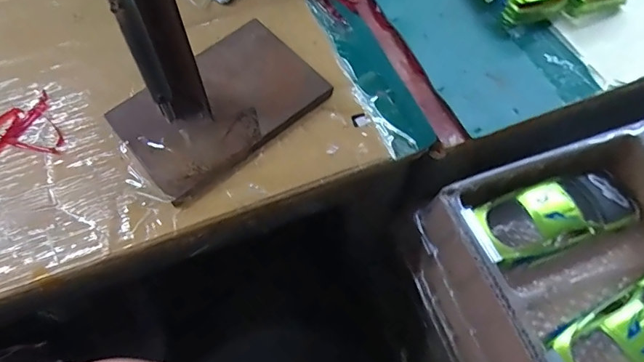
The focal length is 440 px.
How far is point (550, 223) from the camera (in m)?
0.29
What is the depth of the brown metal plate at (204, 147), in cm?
34.0
